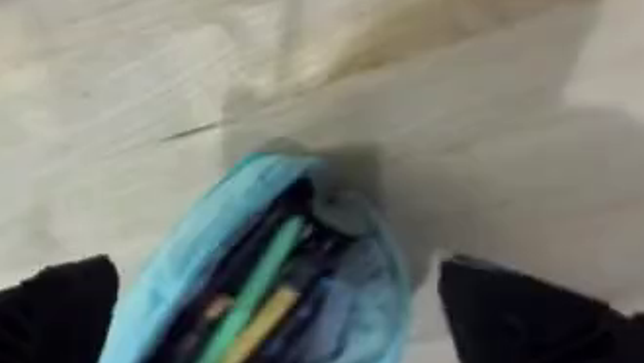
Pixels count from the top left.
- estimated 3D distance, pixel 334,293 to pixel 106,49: 0.165 m
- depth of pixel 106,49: 0.353 m
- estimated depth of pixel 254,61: 0.343 m
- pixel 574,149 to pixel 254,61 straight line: 0.152 m
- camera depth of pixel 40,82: 0.363 m
